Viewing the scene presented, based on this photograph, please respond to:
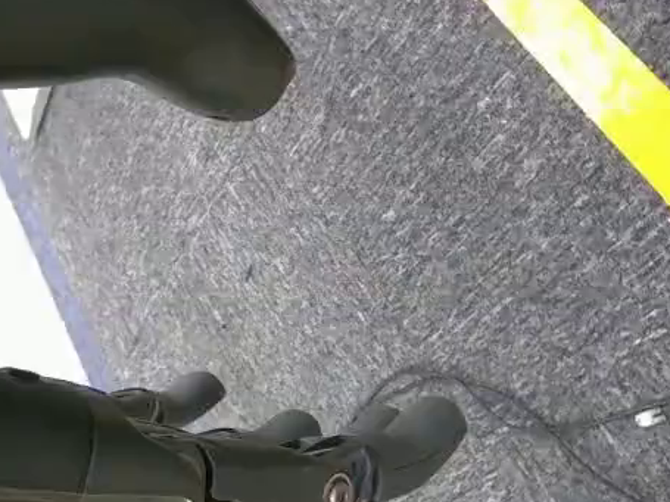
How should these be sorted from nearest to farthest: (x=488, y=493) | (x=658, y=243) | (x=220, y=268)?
(x=658, y=243) < (x=488, y=493) < (x=220, y=268)

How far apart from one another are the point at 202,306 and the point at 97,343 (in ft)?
1.567

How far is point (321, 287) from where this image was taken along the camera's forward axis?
946mm

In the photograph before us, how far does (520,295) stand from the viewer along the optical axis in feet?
2.392

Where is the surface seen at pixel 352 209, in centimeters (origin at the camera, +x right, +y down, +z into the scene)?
(2.3, -5.7, 88.3)

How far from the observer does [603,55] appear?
62.9 centimetres

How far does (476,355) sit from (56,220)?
1.163 m

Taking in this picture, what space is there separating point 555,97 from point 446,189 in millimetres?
163

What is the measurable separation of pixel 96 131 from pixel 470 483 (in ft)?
3.334

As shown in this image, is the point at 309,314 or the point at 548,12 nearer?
the point at 548,12

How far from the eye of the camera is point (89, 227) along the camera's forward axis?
4.692 feet

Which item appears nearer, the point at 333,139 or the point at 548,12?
the point at 548,12

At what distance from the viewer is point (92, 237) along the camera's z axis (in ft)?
4.672

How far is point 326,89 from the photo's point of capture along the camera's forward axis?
88.0cm

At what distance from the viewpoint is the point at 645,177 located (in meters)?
0.621

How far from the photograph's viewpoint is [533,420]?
0.742m

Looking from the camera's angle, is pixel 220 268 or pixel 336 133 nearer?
pixel 336 133

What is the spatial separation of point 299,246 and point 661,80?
529 millimetres

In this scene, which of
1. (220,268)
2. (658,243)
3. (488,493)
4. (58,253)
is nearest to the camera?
(658,243)

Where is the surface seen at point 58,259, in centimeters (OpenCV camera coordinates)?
(-70.6, 2.3, 157.7)

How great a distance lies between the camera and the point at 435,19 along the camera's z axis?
2.459ft

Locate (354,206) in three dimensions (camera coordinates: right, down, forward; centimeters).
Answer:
(2.5, -6.0, 87.9)

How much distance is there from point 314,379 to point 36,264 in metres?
1.027
